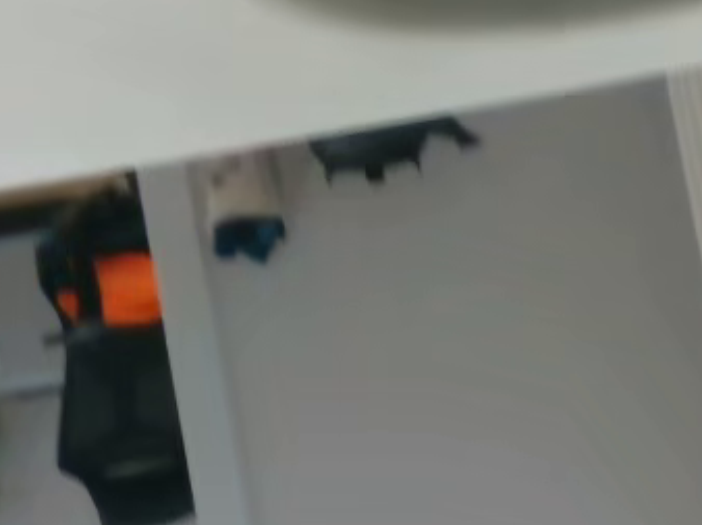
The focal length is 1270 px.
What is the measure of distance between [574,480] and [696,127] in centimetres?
47.1

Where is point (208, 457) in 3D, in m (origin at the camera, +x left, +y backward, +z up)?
(0.185, -1.658, -0.254)

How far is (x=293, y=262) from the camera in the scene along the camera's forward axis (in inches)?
63.24

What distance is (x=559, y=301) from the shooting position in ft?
5.057

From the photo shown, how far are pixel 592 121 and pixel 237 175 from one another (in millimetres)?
424

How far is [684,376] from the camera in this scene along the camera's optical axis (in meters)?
1.515

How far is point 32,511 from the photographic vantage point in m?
4.714

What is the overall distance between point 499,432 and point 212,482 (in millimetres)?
383

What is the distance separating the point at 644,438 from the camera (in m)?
1.530

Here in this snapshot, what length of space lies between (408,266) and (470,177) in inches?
5.31

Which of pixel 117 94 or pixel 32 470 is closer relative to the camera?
pixel 117 94

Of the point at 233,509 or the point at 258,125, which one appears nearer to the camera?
the point at 258,125

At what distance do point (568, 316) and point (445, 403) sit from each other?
0.190 meters

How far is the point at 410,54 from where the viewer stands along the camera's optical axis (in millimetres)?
523

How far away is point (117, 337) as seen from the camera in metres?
3.611

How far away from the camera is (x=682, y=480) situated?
1.522 meters

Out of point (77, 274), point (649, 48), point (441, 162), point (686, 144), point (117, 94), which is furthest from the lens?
point (77, 274)

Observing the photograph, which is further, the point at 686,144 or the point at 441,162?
the point at 441,162

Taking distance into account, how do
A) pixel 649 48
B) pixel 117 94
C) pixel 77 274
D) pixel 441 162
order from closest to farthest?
pixel 117 94 → pixel 649 48 → pixel 441 162 → pixel 77 274

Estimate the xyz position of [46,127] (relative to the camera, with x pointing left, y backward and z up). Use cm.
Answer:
(12.6, -54.7, 5.6)

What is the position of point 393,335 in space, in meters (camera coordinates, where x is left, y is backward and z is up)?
(-0.053, -1.589, -0.091)

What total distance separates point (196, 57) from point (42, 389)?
14.333 ft

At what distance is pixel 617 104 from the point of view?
4.939 ft
